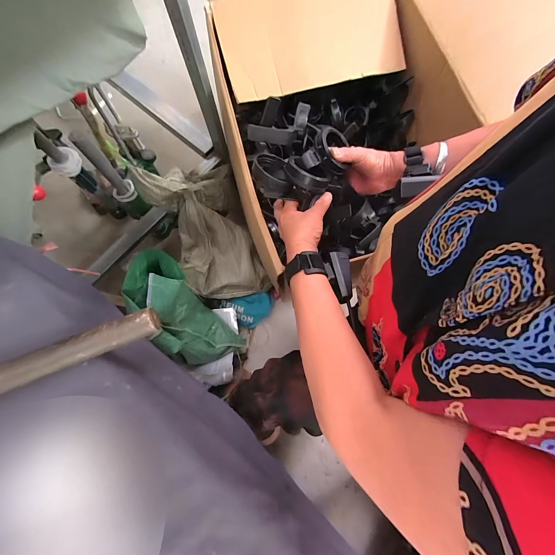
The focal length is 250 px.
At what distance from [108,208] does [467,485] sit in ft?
3.211

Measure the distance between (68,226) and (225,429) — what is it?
899 millimetres

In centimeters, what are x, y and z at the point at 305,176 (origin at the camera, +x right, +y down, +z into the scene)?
(4.0, -14.2, 35.3)

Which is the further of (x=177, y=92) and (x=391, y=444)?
(x=177, y=92)

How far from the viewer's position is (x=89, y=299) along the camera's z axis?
356mm

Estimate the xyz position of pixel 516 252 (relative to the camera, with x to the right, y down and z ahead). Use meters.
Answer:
(0.143, -0.015, 0.151)

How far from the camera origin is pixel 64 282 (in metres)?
0.344

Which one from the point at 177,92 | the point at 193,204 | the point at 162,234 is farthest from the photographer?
the point at 177,92

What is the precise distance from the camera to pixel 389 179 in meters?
0.404

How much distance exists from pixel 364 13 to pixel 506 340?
3.053 ft

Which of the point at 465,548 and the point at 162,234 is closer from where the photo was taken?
the point at 465,548

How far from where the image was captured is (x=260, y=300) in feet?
2.363

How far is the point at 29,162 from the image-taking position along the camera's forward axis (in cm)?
39.9

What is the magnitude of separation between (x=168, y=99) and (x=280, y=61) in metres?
0.538

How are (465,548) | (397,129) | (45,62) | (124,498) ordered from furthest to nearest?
(397,129)
(45,62)
(124,498)
(465,548)

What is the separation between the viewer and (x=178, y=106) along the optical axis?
1058 millimetres

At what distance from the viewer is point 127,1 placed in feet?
1.077

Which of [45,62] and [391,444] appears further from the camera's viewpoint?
[45,62]

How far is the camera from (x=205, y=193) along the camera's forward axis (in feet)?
2.126

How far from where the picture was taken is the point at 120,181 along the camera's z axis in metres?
0.582

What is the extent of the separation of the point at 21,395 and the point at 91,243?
666 millimetres

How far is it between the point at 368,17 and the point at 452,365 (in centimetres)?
94.0

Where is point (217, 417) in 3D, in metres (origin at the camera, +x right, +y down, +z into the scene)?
(-0.083, 0.193, 0.346)
